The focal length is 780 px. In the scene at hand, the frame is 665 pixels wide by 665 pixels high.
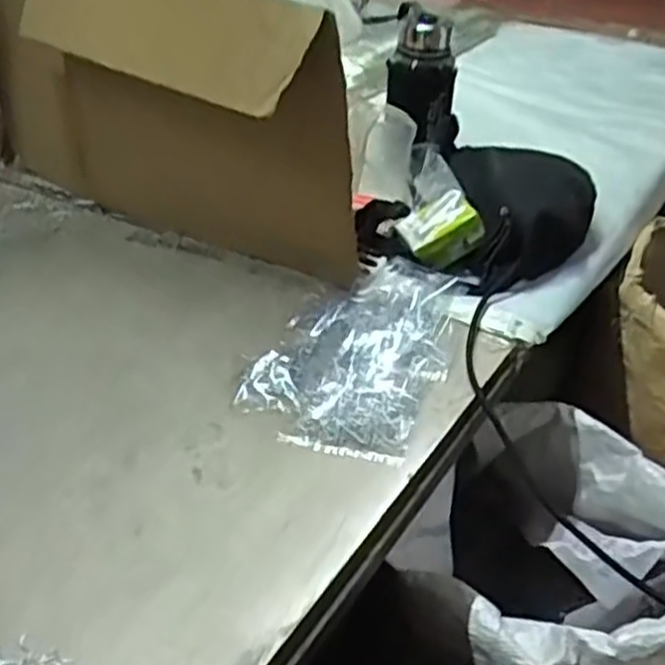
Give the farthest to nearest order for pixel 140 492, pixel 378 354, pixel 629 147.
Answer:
pixel 629 147 → pixel 378 354 → pixel 140 492

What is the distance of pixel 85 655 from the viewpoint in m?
0.432

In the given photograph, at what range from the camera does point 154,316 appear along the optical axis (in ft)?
2.349

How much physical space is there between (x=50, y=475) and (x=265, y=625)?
0.653 ft

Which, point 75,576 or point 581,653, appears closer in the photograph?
point 75,576

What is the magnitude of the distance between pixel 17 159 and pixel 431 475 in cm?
73.1

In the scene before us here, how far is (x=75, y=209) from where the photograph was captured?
89.8cm

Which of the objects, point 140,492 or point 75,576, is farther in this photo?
point 140,492

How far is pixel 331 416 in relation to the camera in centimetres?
58.4

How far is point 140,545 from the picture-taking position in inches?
19.35

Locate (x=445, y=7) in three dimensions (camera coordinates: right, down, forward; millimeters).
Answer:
(278, -797, 1923)

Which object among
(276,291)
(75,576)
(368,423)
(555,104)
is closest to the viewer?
(75,576)

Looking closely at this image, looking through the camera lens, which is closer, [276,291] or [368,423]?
[368,423]

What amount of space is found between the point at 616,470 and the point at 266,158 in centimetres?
43.4

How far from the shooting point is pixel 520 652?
579mm

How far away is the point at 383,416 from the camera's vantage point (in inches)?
23.09

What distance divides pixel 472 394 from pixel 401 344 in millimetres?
76

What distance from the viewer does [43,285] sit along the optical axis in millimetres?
764

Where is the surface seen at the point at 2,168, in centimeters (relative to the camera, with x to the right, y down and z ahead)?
(-41.7, -20.6, 100.3)

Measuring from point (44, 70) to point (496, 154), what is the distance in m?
0.506

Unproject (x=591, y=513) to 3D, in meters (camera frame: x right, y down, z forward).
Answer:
(0.252, 0.177, 0.743)

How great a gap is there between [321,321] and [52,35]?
38.0 cm

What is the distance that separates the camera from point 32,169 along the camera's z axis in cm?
98.3
